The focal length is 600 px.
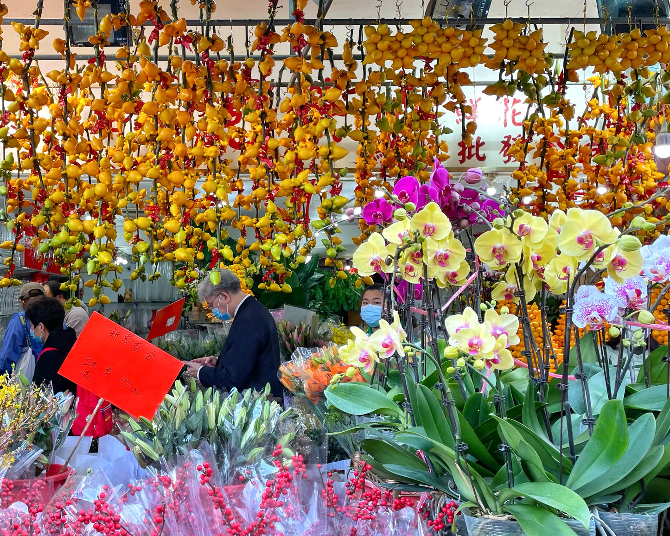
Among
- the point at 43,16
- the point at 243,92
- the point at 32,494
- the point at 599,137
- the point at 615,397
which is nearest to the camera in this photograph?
the point at 615,397

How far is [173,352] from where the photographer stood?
349 centimetres

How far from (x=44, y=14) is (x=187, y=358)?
2.08m

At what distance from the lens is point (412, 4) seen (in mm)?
3361

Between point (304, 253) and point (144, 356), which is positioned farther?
point (304, 253)

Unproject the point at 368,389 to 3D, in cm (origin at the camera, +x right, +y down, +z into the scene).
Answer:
(6, 21, 103)

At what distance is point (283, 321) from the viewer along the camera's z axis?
11.5ft

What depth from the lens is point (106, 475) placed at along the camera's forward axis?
1.32m

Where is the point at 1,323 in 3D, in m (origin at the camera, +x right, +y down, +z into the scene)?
(-2.52, 0.42, 4.57)

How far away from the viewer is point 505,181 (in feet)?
17.1

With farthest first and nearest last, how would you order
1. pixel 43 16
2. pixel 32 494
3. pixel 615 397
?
pixel 43 16 > pixel 32 494 > pixel 615 397

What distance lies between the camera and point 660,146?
303 cm

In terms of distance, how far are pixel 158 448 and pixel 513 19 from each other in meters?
1.91

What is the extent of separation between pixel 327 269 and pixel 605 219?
5.83 metres

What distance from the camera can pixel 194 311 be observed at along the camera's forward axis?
5895mm

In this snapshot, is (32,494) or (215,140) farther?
(215,140)

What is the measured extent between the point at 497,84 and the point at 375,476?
1603 millimetres

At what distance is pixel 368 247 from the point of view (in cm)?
98

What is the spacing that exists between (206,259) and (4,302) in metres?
1.57

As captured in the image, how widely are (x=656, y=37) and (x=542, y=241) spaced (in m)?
1.59

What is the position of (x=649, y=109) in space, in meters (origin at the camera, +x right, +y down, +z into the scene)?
(1.19, -0.60, 2.28)

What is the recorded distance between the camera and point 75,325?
396 cm

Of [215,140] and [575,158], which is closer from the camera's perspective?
[215,140]
